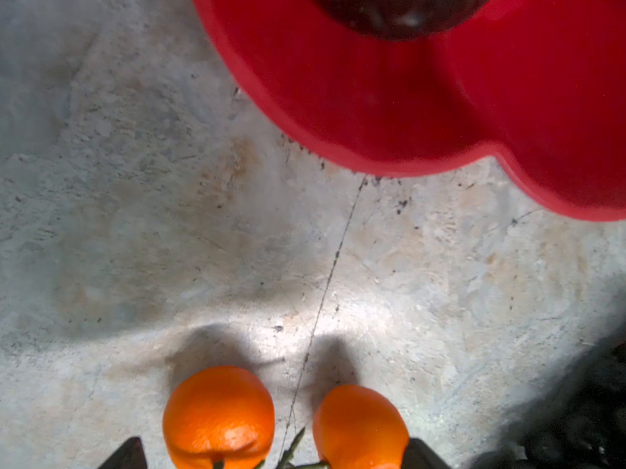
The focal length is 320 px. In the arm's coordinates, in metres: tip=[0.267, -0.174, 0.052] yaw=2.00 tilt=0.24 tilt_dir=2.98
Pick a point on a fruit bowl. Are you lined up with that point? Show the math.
Fruit bowl: pixel (585, 82)
Going straight down, the gripper lands at: (261, 403)
Error right in the image ~ 0.103 m
Error up in the image ~ 0.100 m
Image right, in the arm's axes = (cos(yaw), sin(yaw)) = (cos(2.00), sin(2.00)) = (-0.416, 0.909)
Image up, in the arm's axes = (-sin(yaw), cos(yaw)) = (-0.909, -0.416)
Move = error right * image right + error up * image up = 0.103 * (-0.416, 0.909) + 0.100 * (-0.909, -0.416) = (-0.134, 0.052) m
Target = tip + move = (0.267, -0.174) + (-0.134, 0.052) = (0.133, -0.122) m
Distance to move = sqrt((-0.134)**2 + 0.052**2) = 0.144 m
Lined up (within 0.02 m)? 0.144 >= 0.02, so no
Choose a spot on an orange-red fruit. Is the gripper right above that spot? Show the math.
Orange-red fruit: pixel (358, 428)
Going straight down, the gripper lands at: (261, 403)
Error right in the image ~ 0.036 m
Error up in the image ~ -0.011 m
Image right, in the arm's axes = (cos(yaw), sin(yaw)) = (cos(2.00), sin(2.00)) = (-0.416, 0.909)
Image up, in the arm's axes = (-sin(yaw), cos(yaw)) = (-0.909, -0.416)
Move = error right * image right + error up * image up = 0.036 * (-0.416, 0.909) + (-0.011) * (-0.909, -0.416) = (-0.005, 0.037) m
Target = tip + move = (0.267, -0.174) + (-0.005, 0.037) = (0.262, -0.137) m
Distance to move = sqrt((-0.005)**2 + 0.037**2) = 0.037 m
Lined up (within 0.02 m)? 0.037 >= 0.02, so no
